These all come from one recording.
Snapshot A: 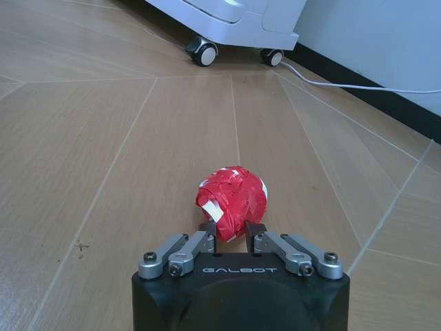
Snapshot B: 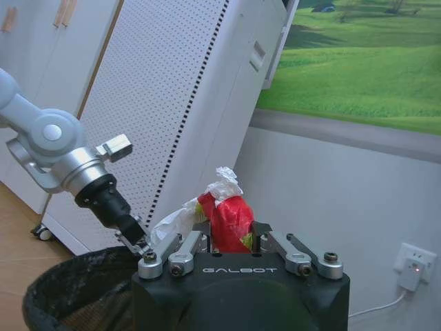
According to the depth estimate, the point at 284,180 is 1.038 m from the camera.
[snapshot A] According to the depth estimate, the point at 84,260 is 0.191 m from the camera.
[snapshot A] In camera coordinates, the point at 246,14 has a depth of 0.548 m.
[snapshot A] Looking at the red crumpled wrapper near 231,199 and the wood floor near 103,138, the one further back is the wood floor.
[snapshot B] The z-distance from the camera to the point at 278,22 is 0.907 m.
